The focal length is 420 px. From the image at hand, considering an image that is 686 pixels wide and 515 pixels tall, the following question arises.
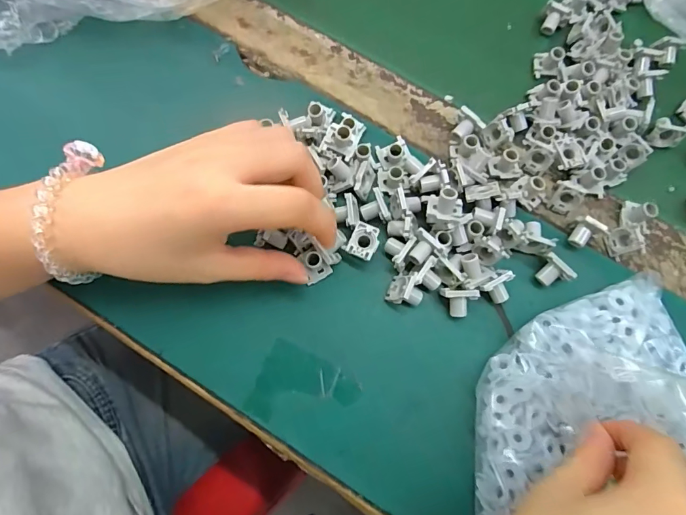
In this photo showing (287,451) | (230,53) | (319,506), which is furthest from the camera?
(319,506)

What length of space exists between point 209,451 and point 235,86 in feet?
1.146

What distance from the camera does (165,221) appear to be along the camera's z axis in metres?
0.193

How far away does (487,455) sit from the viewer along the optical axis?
234 millimetres

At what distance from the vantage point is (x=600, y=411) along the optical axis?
0.761 ft

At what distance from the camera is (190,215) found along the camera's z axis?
191mm

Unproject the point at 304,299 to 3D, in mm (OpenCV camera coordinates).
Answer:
(-25, 26, 265)

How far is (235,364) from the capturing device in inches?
9.92

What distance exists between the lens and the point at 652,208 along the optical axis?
0.867 feet

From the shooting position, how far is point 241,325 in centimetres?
26.1

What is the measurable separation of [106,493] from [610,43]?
20.08 inches

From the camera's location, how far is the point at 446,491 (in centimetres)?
24.1

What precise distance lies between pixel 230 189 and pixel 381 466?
0.576 ft

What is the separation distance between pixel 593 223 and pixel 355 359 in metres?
0.167

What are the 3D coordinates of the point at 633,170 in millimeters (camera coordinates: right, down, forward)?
(203, -61, 295)

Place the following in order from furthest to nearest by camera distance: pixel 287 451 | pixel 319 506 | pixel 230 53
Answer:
pixel 319 506 > pixel 230 53 > pixel 287 451

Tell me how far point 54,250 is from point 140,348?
0.079 m

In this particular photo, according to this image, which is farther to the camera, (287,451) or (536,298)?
(536,298)

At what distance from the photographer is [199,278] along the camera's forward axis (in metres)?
0.223

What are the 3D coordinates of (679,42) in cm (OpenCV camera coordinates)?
(24.7, -15.8, 31.1)

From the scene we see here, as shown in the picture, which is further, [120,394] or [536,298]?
[120,394]

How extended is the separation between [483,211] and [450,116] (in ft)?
0.259

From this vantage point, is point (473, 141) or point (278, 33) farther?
point (278, 33)
